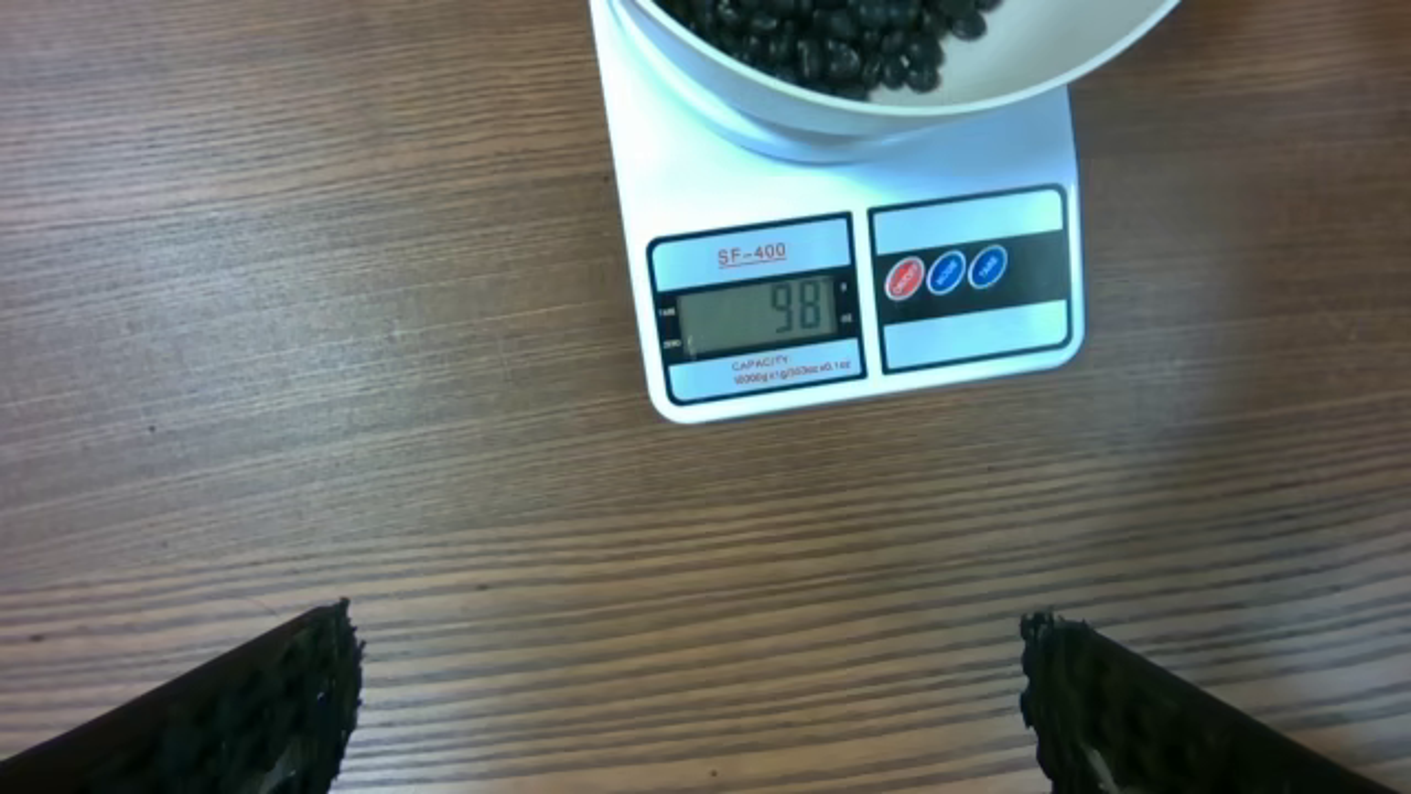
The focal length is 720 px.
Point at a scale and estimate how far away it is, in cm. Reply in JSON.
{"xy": [854, 265], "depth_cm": 23.7}
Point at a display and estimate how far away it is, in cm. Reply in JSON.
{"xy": [777, 312], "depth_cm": 23.8}
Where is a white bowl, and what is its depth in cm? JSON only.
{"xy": [1054, 36], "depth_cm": 18.8}
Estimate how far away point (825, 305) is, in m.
0.239
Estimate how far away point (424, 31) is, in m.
0.245
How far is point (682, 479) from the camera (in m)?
0.259
